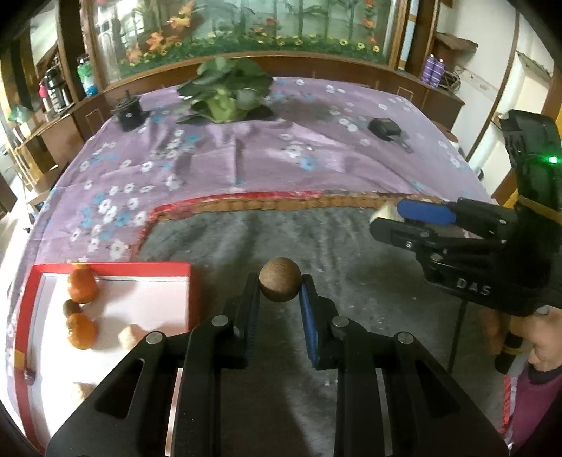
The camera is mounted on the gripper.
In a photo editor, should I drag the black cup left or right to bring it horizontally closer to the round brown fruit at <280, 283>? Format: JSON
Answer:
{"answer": "right"}
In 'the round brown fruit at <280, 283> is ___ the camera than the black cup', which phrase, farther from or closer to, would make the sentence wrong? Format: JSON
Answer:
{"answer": "farther from"}
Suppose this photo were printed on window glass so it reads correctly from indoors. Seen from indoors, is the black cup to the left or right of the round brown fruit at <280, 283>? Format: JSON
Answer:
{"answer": "left"}
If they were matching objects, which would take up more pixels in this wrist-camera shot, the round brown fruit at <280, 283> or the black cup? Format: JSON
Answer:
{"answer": "the round brown fruit"}
